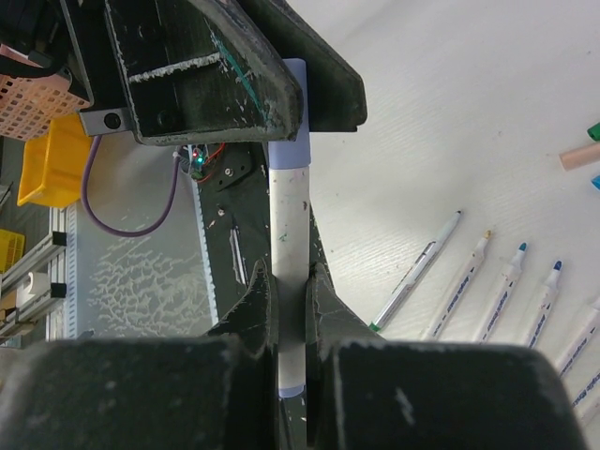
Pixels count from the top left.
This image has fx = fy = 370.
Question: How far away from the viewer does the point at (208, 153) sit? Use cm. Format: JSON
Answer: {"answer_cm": 50.4}

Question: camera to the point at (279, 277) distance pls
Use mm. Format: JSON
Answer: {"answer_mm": 120}

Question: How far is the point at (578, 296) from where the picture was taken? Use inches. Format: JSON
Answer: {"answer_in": 10.0}

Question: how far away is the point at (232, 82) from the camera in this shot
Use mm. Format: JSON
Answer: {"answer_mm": 101}

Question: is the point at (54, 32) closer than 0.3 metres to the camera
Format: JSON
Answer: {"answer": true}

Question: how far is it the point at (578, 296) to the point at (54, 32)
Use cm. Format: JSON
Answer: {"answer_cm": 36.3}

